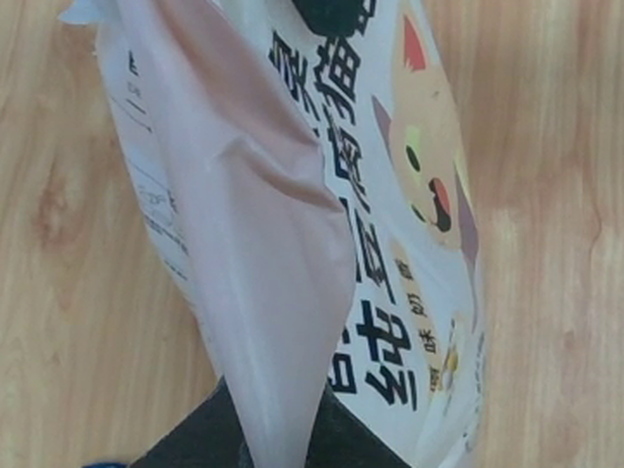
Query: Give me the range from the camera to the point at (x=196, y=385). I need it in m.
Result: Approximately 0.395 m
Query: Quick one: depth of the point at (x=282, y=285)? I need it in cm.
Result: Approximately 10.3 cm
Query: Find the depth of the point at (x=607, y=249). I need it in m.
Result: Approximately 0.381 m
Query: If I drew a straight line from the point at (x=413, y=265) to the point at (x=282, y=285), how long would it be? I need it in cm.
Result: Approximately 13.2 cm
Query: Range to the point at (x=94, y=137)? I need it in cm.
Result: Approximately 45.0 cm
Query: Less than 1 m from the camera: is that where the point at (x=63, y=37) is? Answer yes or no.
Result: Yes
